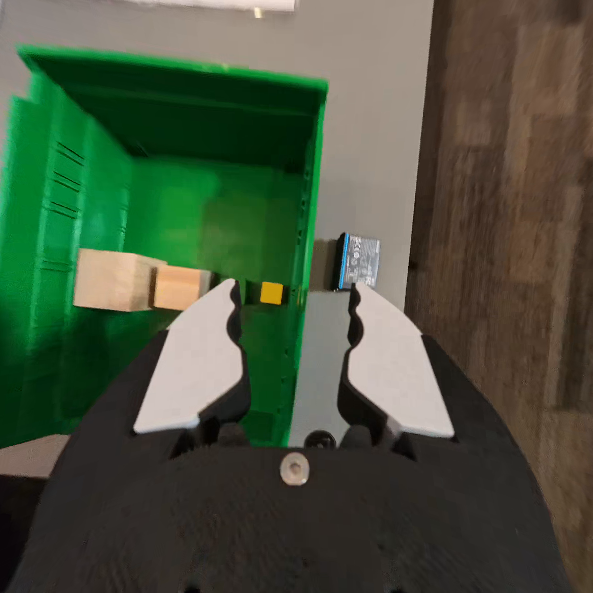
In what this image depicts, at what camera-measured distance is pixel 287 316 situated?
262 mm

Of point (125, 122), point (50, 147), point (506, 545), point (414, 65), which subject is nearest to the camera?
point (506, 545)

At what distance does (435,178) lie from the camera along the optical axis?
962 millimetres

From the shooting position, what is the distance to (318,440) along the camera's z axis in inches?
10.62

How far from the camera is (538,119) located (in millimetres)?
957

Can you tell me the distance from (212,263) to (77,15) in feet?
1.006

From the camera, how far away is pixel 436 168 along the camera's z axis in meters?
0.962

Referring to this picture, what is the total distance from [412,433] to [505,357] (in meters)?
1.215

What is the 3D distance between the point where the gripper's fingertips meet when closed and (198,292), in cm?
11.9

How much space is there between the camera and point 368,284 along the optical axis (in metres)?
0.248

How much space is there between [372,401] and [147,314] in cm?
26.7

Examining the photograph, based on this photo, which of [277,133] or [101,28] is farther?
[101,28]

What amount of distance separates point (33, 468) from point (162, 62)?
0.409m

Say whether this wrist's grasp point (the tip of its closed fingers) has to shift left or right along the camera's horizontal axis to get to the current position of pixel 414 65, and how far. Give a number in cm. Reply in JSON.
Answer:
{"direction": "right", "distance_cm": 12.8}

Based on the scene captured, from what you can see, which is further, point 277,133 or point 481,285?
point 481,285

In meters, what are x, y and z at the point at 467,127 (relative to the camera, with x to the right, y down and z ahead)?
(0.658, -0.652, 0.959)

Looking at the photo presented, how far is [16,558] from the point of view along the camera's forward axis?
327 mm

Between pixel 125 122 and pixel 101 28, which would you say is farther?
pixel 101 28

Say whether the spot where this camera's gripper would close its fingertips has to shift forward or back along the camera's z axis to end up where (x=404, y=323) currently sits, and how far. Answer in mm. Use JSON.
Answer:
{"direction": "back", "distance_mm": 48}

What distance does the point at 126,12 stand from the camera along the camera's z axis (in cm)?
26.9

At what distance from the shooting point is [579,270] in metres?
0.960

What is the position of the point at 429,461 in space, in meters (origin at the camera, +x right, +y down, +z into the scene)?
(0.030, 0.037, 0.056)

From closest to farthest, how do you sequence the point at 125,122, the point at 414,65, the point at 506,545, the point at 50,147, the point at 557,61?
1. the point at 506,545
2. the point at 50,147
3. the point at 125,122
4. the point at 414,65
5. the point at 557,61

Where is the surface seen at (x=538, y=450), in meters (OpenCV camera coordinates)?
(0.946, 0.601, 0.973)

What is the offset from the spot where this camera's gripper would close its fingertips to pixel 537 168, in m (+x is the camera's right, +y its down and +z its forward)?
(0.927, -0.487, 0.812)

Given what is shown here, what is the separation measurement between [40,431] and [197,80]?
30.0cm

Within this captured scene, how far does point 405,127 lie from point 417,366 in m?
0.290
